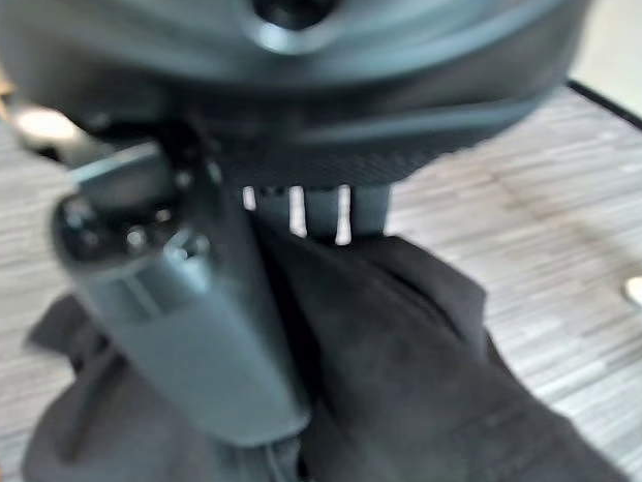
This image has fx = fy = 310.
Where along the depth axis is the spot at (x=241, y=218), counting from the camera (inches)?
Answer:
2.8 inches
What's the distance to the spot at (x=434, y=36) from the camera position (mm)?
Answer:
46 millimetres
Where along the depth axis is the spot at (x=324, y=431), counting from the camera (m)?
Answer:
0.085 metres
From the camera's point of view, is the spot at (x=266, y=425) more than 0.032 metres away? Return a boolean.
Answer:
true
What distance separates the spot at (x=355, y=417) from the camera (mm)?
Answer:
80 millimetres
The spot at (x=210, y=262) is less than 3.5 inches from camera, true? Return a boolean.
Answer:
true
